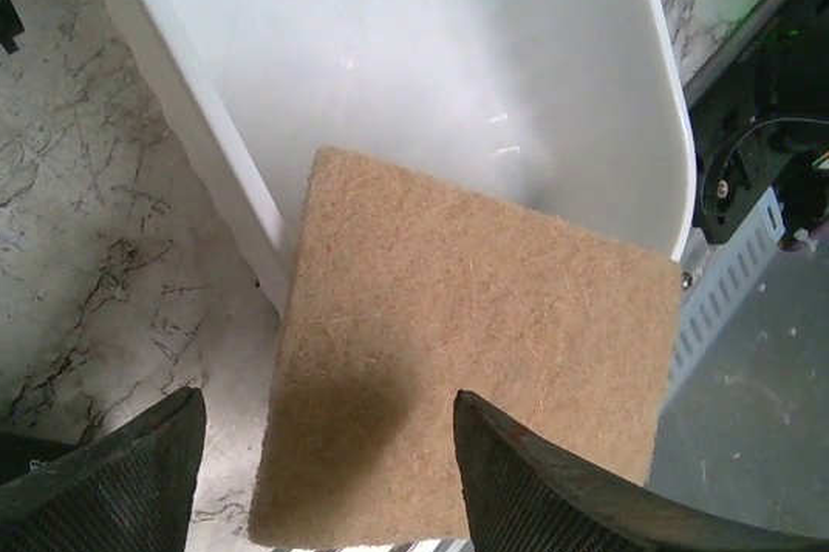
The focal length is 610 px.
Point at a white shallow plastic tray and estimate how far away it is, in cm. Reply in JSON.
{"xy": [514, 78], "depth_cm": 25.2}
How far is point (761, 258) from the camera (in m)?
0.364
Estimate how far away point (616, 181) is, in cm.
24.4
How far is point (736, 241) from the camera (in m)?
0.349
